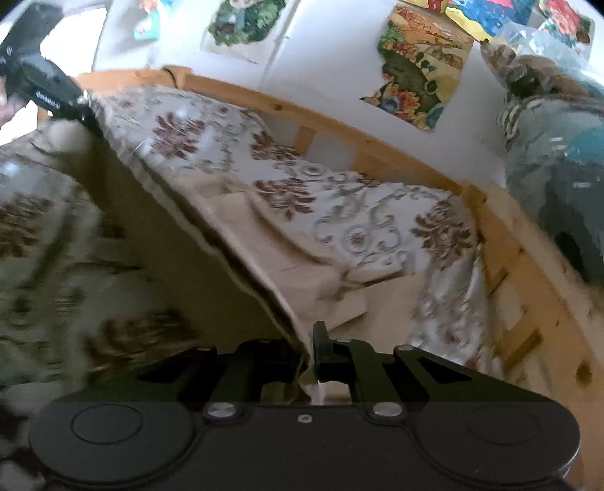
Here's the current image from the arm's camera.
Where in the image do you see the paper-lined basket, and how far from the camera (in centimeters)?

I don't see any paper-lined basket in this image.

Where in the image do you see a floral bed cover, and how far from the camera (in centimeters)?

(359, 211), 63.3cm

